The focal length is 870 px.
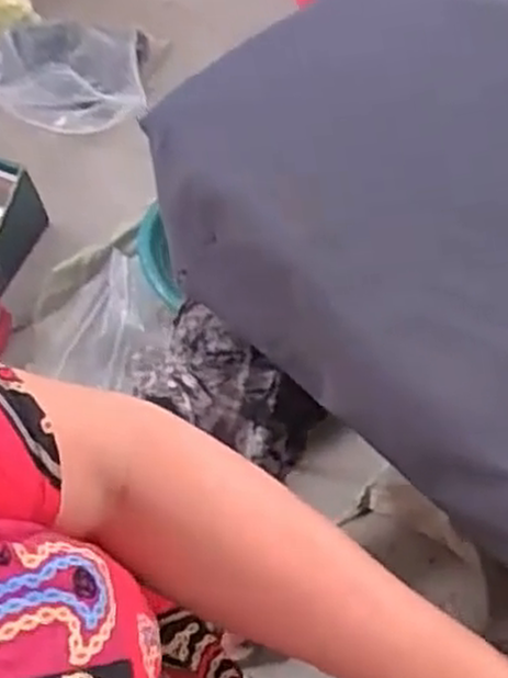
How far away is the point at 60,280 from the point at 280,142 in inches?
23.06

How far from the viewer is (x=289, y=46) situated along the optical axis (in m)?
0.56

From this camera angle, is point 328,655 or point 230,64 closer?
point 328,655

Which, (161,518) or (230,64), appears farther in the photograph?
(230,64)

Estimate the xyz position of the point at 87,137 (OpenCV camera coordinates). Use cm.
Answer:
(-22.4, -27.0, 118.2)

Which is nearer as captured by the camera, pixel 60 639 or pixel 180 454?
pixel 60 639

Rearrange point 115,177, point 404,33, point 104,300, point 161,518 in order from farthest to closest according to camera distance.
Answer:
1. point 115,177
2. point 104,300
3. point 404,33
4. point 161,518

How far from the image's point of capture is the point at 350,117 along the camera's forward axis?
0.54 m

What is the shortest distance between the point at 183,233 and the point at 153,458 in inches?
8.25

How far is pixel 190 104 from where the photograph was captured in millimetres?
557

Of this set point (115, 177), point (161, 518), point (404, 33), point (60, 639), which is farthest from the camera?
point (115, 177)

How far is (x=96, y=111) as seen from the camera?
1.16m

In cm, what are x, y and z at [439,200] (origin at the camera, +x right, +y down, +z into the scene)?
(11.1, -8.3, 52.3)

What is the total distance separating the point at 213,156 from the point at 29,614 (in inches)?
13.06

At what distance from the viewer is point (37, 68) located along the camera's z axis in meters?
1.20

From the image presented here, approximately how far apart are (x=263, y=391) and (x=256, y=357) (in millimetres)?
23

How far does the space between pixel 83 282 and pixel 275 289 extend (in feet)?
1.94

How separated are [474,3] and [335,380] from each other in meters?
0.28

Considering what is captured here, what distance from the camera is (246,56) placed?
1.860 feet

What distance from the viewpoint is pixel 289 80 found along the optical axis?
0.55 meters

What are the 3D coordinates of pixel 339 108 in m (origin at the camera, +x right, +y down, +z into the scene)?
(0.053, -0.142, 0.540)

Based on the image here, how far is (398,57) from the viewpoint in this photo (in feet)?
1.82

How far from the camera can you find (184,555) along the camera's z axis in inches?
14.77
